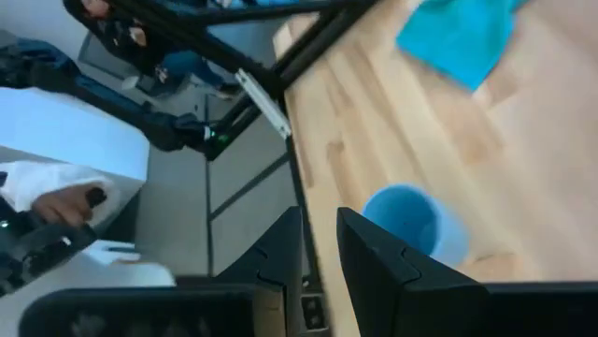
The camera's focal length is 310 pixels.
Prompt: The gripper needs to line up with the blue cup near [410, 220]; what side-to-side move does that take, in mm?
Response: Roughly 107 mm right.

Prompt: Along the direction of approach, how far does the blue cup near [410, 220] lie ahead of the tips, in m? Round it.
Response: Still 0.18 m.

